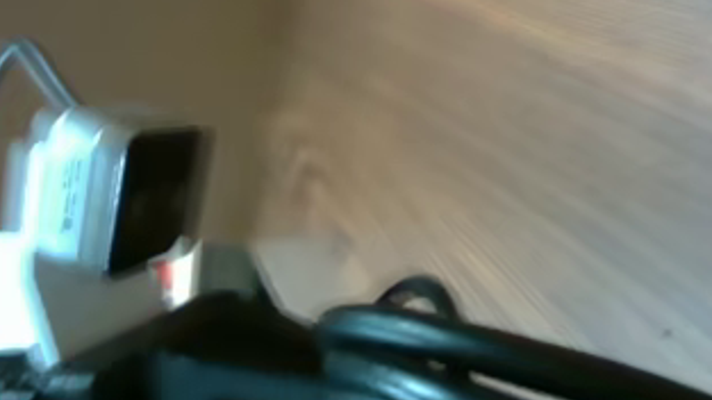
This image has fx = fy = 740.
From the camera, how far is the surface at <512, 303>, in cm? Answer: The camera is 42.9 cm from the surface at <512, 303>.
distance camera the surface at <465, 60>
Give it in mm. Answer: It's about 484 mm away.
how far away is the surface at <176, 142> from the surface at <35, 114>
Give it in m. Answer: Roughly 0.739 m.
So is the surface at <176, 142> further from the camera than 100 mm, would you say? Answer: yes
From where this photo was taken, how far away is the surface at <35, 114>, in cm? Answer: About 86.9 cm from the camera.
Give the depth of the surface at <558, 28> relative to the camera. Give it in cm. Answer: It's 39.0 cm away.
